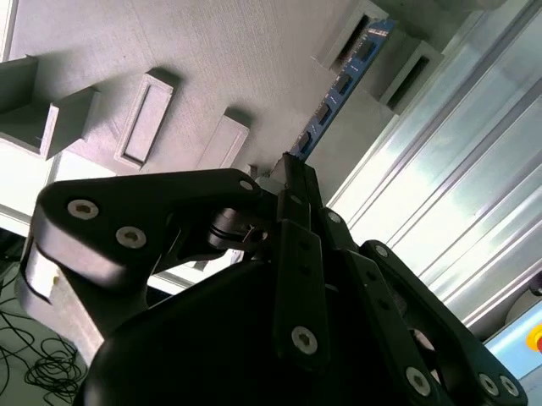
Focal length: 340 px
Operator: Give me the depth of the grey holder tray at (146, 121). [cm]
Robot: 19.3 cm
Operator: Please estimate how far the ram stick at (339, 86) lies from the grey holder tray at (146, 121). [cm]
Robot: 11.1 cm
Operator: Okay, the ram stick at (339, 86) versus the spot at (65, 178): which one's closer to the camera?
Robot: the ram stick at (339, 86)
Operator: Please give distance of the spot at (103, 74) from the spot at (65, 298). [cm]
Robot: 16.0 cm
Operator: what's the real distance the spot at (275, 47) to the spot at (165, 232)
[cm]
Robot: 14.1 cm
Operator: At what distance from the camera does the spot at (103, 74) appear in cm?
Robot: 18.9 cm
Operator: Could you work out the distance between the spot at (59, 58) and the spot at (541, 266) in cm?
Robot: 37.4 cm
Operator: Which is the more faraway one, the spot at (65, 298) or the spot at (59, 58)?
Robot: the spot at (59, 58)
